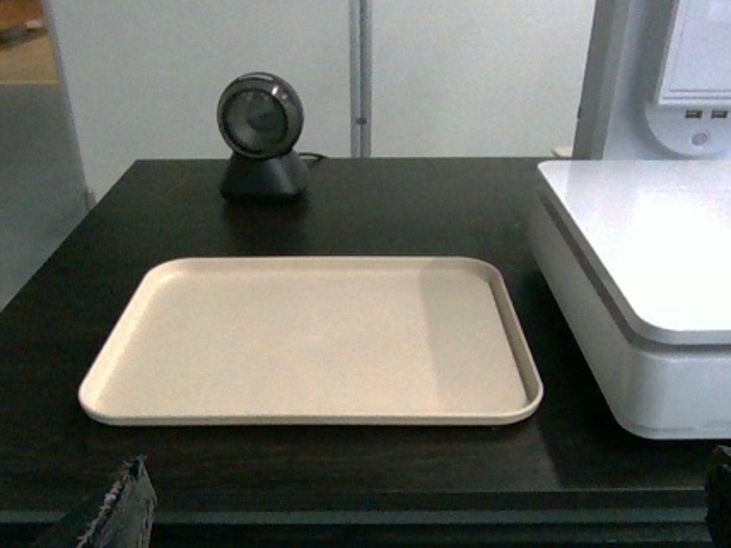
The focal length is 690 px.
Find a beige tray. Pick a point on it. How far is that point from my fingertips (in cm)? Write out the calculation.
Where the fingertips would meet: pixel (424, 469), depth ≈ 10.0 cm
Beige tray: pixel (277, 340), depth ≈ 51.7 cm
Ahead = object depth - fingertip depth = 51.7 - 10.0 = 41.7 cm
Right of the fingertips ≈ -7.4 cm
Down from the fingertips ≈ -0.3 cm
Total distance = sqrt(ahead^2 + right^2 + down^2) = sqrt(41.7^2 + (-7.4)^2 + (-0.3)^2) = 42.4 cm
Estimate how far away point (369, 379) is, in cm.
47.1
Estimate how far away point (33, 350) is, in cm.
50.9
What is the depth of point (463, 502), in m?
0.388
